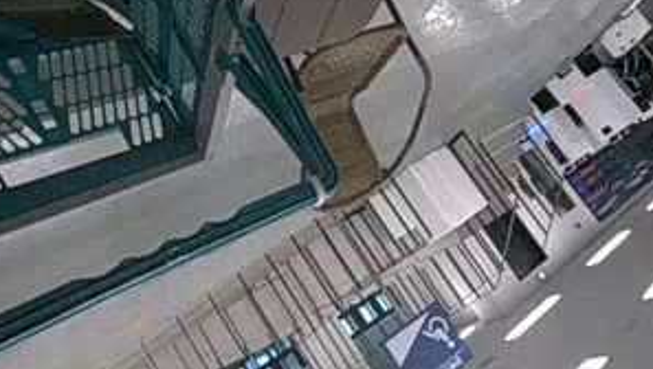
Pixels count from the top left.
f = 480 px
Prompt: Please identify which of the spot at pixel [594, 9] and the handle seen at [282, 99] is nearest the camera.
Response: handle seen at [282, 99]

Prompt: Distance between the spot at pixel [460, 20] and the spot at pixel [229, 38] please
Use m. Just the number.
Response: 3.020

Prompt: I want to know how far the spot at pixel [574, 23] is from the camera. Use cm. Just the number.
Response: 444.5

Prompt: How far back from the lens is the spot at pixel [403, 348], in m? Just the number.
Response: 3.628

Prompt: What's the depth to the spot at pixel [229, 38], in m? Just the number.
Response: 0.300

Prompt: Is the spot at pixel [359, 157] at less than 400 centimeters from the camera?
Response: Yes

